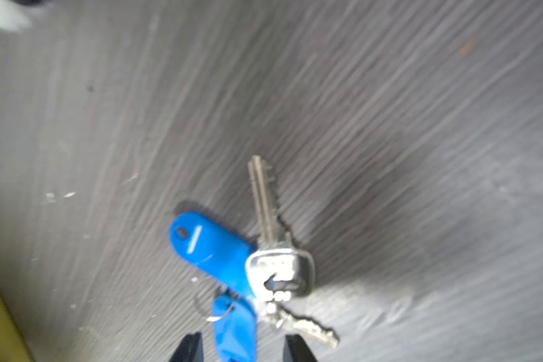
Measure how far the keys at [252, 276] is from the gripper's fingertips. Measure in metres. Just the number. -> 0.024
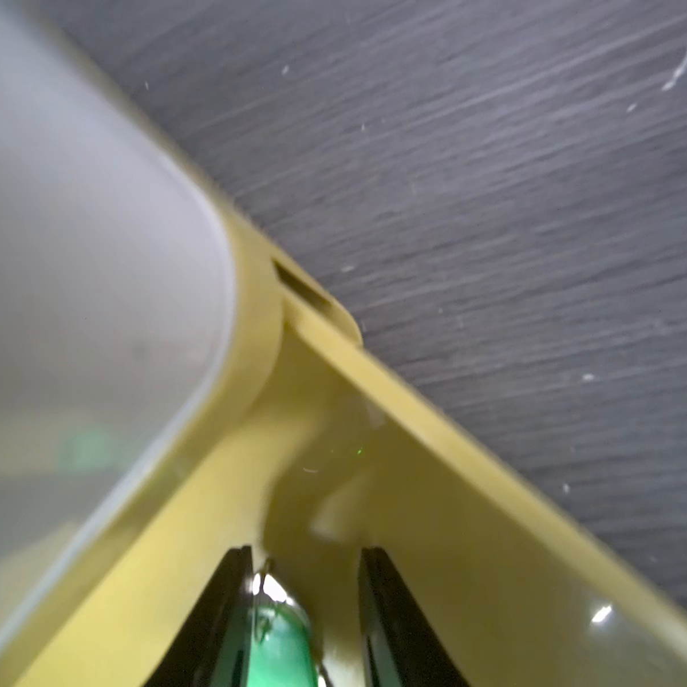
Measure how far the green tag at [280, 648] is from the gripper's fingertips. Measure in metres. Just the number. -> 0.022
